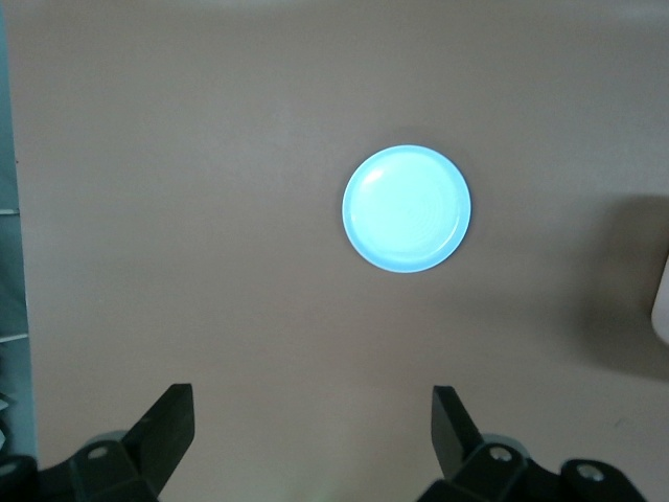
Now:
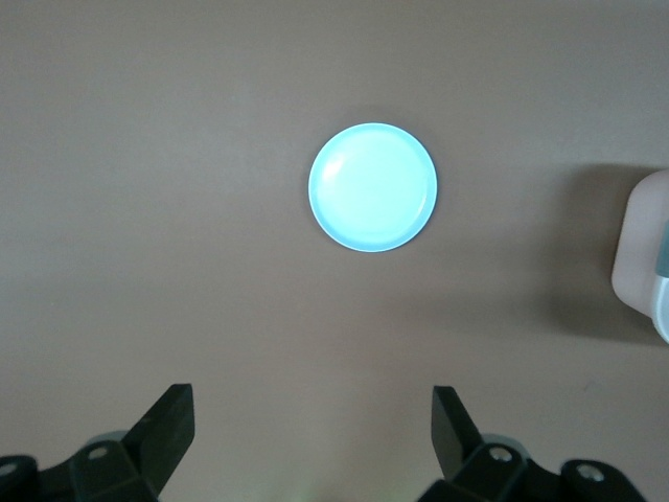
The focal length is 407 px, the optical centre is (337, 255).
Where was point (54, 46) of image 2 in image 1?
[114, 63]
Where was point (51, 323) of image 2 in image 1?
[98, 319]
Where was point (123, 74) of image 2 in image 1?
[173, 90]
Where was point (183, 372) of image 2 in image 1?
[212, 372]
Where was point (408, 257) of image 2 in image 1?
[437, 279]
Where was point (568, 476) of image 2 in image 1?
on the gripper
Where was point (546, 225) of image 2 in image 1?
[583, 254]
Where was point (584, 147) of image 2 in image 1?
[630, 177]
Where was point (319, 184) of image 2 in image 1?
[353, 202]
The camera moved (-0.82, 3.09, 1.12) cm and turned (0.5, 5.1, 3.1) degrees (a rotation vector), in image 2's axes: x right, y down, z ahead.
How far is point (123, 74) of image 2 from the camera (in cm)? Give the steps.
In image 1: (173, 90)
Lens distortion: small
With the camera's turn undone = (173, 90) rotated by (-0.5, -5.1, -3.1) degrees = (121, 98)
Shift in y = 98 - 74 = 24 px
Pixels from centre = 98 - 255 = -157 px
Depth = (focal length · move down - pixels from centre · move ahead) / shift = (407 · 3.09 - (-157) · 1.12) / 24 = (1257.63 - (-175.84)) / 24 = 1433.47 / 24 = 59.7 cm
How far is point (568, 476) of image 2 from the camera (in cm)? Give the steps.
In image 1: it moves with the camera, so can't triangulate
Estimated depth ≈ 9.6 cm
